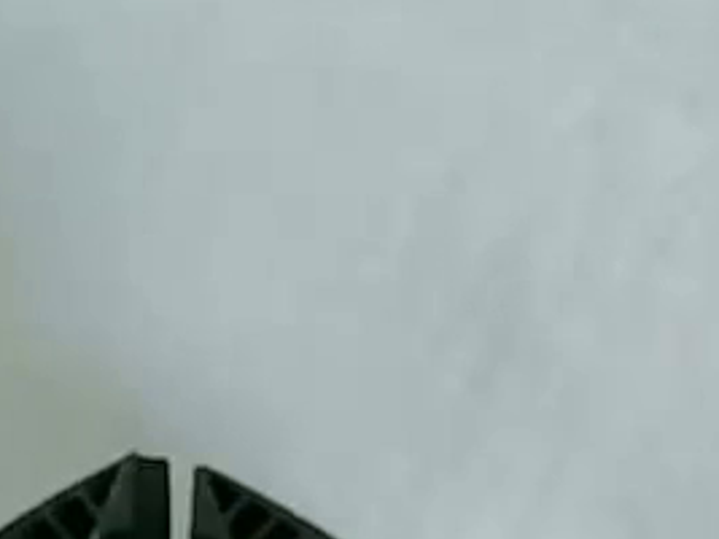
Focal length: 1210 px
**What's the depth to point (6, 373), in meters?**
0.185 meters.

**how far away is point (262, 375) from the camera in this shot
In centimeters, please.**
17.8 centimeters.

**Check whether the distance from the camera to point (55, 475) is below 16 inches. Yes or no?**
Yes.

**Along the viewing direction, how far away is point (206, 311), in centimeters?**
18.4 centimeters.

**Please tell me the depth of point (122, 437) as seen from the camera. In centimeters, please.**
17.7 centimeters.

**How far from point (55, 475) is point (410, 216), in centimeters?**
6.6 centimeters.

